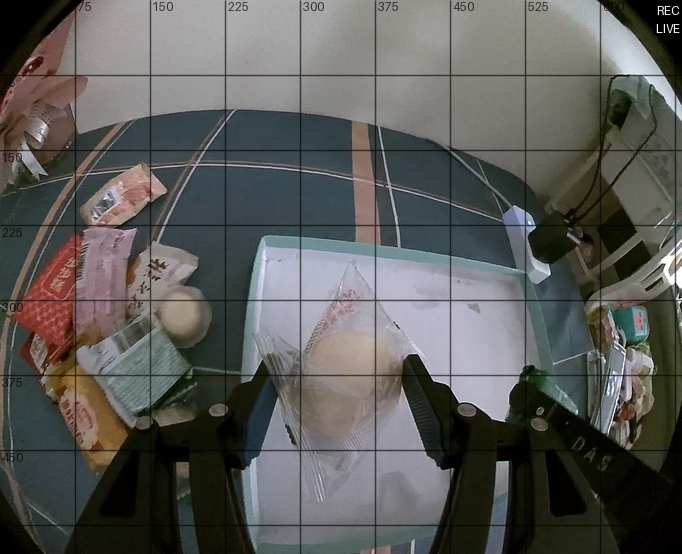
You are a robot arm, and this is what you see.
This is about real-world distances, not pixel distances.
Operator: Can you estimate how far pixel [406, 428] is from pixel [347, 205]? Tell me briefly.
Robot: Around 8.7 inches.
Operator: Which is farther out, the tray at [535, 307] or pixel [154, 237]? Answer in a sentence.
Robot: I think the tray at [535, 307].
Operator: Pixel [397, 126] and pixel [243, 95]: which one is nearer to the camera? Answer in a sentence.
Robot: It's pixel [243, 95].
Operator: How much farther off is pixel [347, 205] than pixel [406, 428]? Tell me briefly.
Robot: Roughly 3.4 inches.
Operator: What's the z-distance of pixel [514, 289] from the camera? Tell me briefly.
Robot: 10.4 inches.
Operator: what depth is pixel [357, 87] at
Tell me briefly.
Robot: Roughly 12.2 inches.
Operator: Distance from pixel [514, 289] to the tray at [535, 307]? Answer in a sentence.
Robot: I'd say 1.4 inches.
